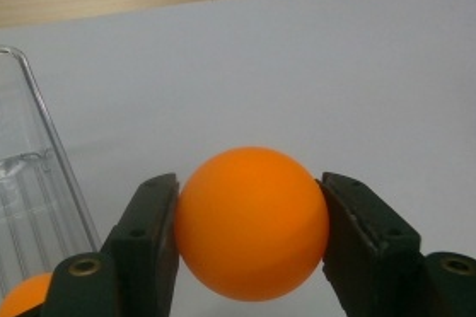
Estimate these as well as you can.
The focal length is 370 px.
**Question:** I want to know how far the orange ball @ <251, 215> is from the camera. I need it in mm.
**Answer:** It's 70 millimetres away.

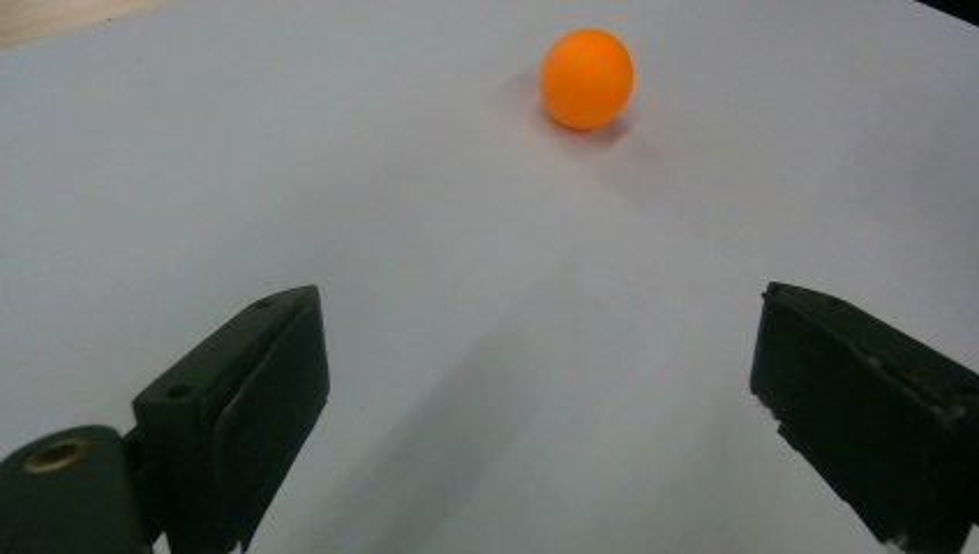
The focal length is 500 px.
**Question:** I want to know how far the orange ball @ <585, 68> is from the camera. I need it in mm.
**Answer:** It's 198 millimetres away.

